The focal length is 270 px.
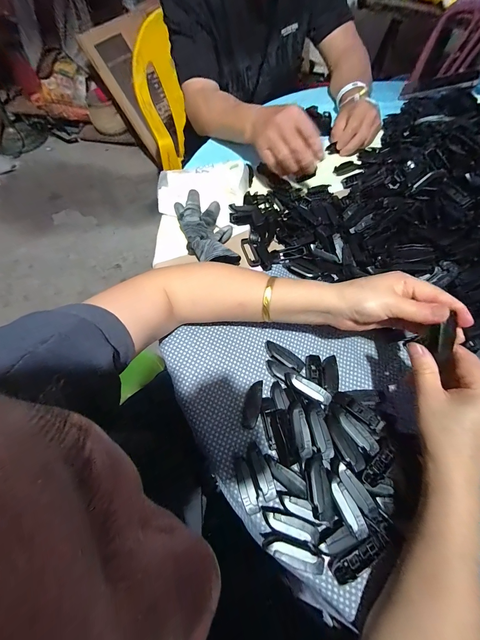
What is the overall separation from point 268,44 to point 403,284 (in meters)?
0.838

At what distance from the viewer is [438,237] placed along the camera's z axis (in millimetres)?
366

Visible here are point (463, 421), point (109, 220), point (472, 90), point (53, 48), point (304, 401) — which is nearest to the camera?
point (463, 421)

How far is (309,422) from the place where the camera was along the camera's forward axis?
11.83 inches

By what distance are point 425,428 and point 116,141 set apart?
262.2 centimetres

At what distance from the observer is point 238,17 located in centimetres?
68.8

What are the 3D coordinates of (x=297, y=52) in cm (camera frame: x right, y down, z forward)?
(15.4, -72.5, 73.8)

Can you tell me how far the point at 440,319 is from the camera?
24.9cm

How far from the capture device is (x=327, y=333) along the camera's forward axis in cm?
37.4

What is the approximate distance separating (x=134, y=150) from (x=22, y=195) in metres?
0.811

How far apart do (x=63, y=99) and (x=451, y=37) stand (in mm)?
2375

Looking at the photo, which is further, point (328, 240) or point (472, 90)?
point (472, 90)

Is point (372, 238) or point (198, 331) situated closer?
point (198, 331)

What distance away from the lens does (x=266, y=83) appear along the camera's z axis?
0.779m

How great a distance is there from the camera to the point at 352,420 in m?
0.292

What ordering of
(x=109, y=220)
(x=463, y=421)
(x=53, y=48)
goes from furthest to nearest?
(x=53, y=48) → (x=109, y=220) → (x=463, y=421)

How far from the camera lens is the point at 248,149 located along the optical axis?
0.552m

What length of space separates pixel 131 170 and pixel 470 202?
2.011 m

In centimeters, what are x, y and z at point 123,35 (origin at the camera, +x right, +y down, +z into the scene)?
(-68.2, -166.1, 159.4)

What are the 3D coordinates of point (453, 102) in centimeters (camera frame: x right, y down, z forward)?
(49.8, -50.8, 63.6)

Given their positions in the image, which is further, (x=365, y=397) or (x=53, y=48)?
(x=53, y=48)

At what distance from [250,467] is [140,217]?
5.436ft

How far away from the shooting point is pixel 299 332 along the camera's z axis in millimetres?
374
